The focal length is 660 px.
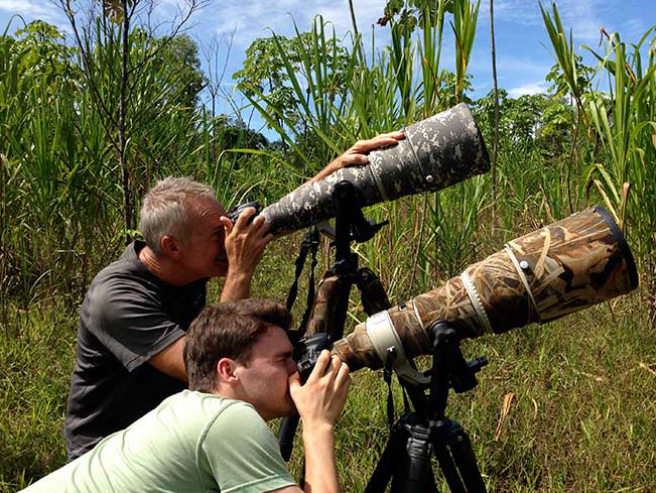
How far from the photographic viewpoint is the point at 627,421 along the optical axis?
2.64 meters

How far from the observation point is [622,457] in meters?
2.43

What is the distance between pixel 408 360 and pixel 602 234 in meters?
0.51

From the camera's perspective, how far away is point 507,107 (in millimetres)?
14133

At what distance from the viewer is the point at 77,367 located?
203cm

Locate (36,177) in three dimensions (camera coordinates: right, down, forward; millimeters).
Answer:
(-1684, -396, 3866)

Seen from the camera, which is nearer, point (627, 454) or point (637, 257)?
point (627, 454)

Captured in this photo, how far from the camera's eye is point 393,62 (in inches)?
140

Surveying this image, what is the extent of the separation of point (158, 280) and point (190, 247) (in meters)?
0.17

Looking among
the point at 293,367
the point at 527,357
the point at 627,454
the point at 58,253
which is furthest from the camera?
the point at 58,253

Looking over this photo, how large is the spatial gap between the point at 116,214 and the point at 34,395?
4.85ft

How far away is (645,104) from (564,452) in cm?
198

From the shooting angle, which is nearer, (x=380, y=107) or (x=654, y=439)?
(x=654, y=439)

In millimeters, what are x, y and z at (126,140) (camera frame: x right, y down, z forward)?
(-1194, -627, 3952)

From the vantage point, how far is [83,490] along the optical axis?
1269mm

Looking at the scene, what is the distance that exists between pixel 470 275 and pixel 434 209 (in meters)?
2.21

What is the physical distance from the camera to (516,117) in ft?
41.5

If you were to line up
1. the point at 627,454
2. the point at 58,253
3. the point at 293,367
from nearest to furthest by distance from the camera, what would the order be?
the point at 293,367 → the point at 627,454 → the point at 58,253

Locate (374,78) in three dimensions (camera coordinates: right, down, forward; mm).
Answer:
(255, -921, 3615)

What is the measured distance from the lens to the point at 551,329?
356cm

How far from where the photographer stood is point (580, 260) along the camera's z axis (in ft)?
4.52

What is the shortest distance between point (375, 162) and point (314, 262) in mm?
331

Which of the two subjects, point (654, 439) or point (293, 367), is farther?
point (654, 439)
